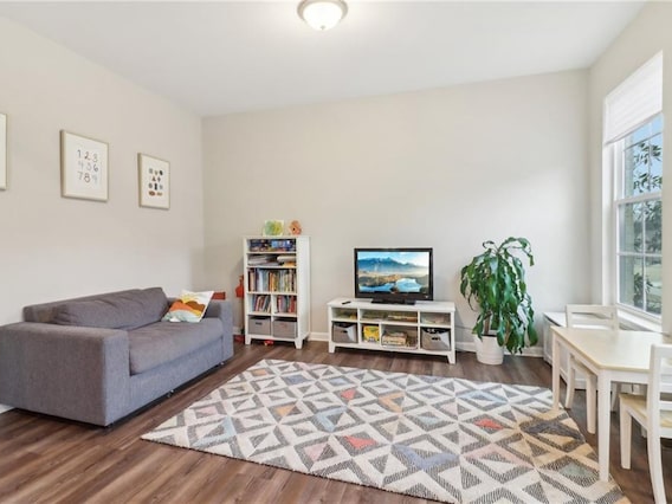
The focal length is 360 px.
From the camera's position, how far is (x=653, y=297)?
2.71 m

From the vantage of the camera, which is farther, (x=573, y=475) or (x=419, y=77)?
(x=419, y=77)

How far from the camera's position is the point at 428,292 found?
3.80 m

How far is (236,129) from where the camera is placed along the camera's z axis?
4638mm

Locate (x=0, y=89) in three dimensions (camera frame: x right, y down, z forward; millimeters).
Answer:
(-2414, -1170, 2482)

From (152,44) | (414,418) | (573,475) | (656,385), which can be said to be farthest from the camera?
(152,44)

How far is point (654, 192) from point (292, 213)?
3348 mm

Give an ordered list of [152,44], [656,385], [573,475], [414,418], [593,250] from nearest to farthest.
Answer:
[656,385], [573,475], [414,418], [152,44], [593,250]

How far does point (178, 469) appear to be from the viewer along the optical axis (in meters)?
1.88

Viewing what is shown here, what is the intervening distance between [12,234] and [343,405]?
2.74m

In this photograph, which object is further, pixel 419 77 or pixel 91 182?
pixel 419 77

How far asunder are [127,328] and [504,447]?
2.93 metres

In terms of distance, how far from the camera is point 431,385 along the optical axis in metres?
3.01

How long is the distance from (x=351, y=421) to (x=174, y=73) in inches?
139

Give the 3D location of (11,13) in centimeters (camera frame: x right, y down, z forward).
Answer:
(-233, -171, 248)

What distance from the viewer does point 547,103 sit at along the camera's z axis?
3.73 meters

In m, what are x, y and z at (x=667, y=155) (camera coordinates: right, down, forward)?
(2.09, -0.61, 2.35)

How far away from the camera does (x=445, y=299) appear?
3988 millimetres

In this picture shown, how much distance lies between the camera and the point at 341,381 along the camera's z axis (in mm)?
3078

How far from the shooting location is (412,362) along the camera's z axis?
11.8ft

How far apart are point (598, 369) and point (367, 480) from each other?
124 cm

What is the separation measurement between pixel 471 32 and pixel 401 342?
285cm

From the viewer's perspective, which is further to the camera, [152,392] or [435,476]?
[152,392]
